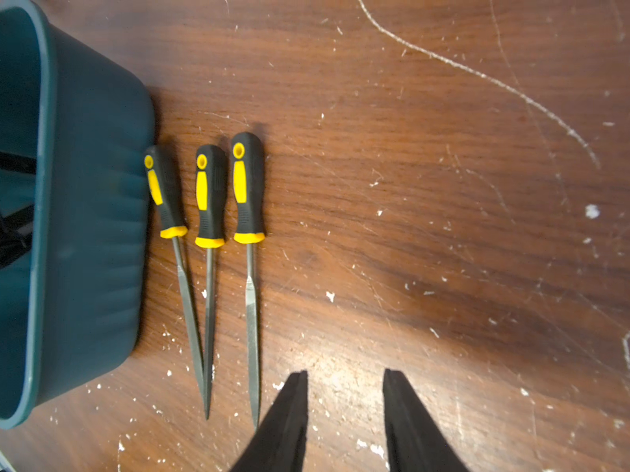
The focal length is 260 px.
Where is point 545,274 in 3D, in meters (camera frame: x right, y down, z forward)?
(0.100, 0.015, 0.108)

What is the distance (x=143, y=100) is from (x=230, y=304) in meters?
0.153

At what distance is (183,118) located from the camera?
0.211 m

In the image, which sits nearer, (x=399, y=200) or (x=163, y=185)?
(x=399, y=200)

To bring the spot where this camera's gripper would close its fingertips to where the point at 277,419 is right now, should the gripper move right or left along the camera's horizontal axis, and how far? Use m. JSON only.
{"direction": "left", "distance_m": 0.021}

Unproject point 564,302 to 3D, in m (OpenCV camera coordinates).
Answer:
(0.105, 0.026, 0.105)

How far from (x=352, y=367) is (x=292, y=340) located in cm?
4.0

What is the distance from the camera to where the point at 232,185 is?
0.187 meters

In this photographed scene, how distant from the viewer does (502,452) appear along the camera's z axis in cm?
11.3

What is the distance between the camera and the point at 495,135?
117 mm

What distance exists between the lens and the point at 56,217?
0.162 metres

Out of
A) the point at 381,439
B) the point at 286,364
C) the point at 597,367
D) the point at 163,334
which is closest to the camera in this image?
the point at 597,367

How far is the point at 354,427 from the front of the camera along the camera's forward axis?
0.144 meters

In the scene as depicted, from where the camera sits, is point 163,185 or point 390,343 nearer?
point 390,343

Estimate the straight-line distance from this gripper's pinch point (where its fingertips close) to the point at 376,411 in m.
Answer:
0.062

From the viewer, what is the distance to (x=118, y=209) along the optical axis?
0.632 feet

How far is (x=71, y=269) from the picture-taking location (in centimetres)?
17.2

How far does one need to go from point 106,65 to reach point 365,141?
0.178 meters

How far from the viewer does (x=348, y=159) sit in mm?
149

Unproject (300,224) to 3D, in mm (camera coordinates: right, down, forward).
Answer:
(-8, -6, 162)

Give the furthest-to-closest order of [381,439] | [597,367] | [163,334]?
[163,334], [381,439], [597,367]

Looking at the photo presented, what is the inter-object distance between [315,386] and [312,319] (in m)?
0.036

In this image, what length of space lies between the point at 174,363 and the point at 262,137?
17.3 centimetres

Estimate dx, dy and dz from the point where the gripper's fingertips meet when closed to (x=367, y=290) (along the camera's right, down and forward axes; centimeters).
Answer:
(1.8, -2.4, 4.9)

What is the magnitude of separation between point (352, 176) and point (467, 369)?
0.107m

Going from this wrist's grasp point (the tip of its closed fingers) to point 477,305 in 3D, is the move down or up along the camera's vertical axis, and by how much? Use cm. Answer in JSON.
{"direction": "up", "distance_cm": 2.1}

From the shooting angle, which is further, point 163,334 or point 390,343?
point 163,334
